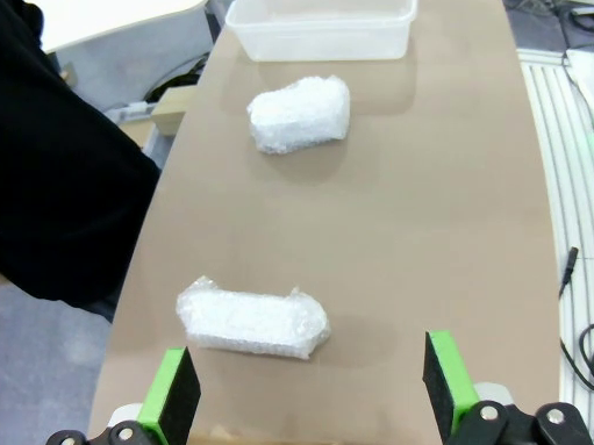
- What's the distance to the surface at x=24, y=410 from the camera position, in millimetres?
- Its depth is about 1500 millimetres.
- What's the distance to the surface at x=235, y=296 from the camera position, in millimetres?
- Its depth is about 457 millimetres.
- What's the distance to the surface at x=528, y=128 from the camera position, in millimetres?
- Its depth is about 580 millimetres.
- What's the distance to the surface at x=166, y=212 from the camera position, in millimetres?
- Its depth is about 633 millimetres.
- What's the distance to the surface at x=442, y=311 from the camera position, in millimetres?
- Its depth is about 481 millimetres.
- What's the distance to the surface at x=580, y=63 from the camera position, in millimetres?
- Its depth is about 777 millimetres.
